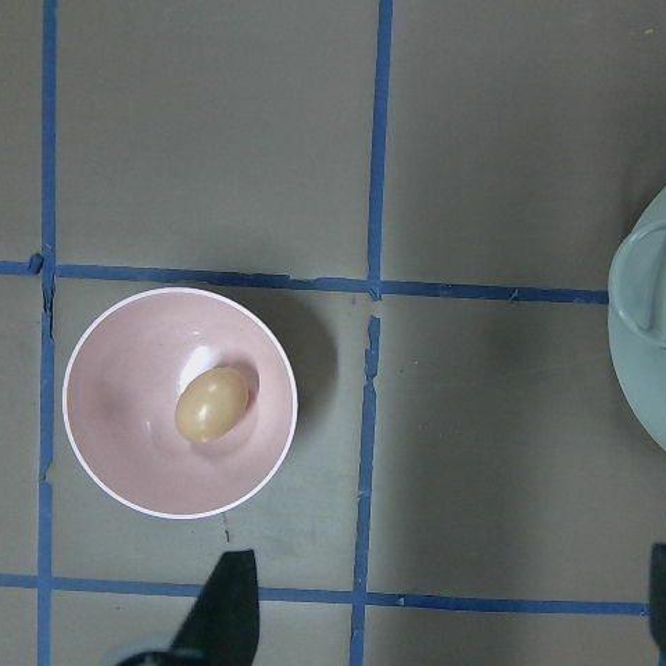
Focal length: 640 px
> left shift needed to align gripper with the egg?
yes
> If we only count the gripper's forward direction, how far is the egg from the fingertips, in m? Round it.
0.28 m
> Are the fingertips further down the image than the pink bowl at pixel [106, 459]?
yes
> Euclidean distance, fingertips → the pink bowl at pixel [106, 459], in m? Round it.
0.34 m
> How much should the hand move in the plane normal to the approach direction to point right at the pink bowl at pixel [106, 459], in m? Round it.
left: 0.21 m; down: 0.05 m
